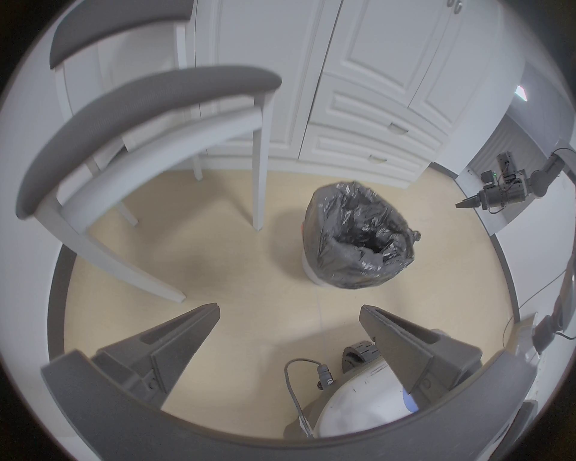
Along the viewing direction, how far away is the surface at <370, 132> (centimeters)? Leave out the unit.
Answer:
54.2
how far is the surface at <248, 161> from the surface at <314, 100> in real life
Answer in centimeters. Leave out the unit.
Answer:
37.7
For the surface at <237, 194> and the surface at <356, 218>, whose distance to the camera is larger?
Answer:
surface at <237, 194>
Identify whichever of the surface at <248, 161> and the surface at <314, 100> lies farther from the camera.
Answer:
surface at <248, 161>
